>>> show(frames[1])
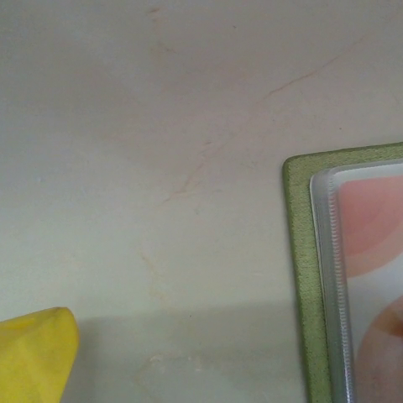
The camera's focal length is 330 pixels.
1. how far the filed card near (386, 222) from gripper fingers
5 centimeters
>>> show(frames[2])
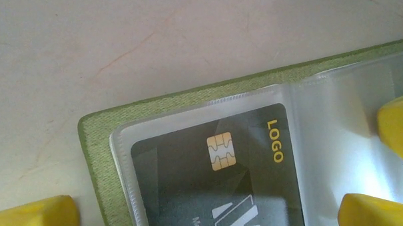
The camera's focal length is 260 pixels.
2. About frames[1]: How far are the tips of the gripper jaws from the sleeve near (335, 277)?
3 centimeters
